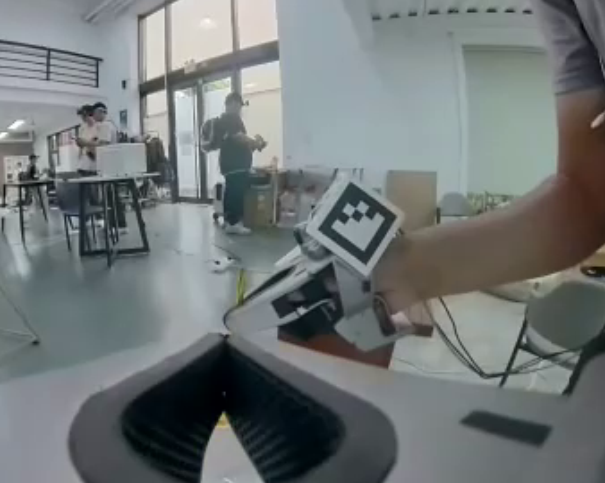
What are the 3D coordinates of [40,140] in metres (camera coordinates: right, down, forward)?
(-7.351, -2.819, 4.982)

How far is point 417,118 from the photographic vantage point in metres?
3.112

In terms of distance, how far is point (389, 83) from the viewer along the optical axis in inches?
120.65

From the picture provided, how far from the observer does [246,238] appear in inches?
113.60

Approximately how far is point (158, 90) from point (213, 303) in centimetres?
501.6

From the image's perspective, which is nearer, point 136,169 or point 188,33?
point 136,169

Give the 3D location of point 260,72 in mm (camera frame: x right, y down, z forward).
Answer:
(-545, -2685, 3780)

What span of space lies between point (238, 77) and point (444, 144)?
10.536 feet

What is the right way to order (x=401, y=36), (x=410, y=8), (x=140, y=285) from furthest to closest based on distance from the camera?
(x=401, y=36) > (x=410, y=8) > (x=140, y=285)

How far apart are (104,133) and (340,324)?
3.301 meters

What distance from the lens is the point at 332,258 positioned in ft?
0.837

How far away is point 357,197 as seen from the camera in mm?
258

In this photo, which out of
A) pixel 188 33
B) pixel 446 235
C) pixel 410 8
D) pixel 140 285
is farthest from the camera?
pixel 188 33

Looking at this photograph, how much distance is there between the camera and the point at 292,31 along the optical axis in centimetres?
311.7

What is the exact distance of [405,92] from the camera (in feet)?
10.018

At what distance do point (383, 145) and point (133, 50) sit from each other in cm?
537.4

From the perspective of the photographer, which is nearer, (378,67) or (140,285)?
(140,285)

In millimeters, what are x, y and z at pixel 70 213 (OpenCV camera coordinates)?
(-2024, -201, 1806)

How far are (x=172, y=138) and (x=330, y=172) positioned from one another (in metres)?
3.316

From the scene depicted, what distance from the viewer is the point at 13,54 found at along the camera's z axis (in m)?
2.323

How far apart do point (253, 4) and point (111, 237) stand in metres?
4.247

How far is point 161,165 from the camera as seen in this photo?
4.540m

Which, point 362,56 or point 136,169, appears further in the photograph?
point 362,56
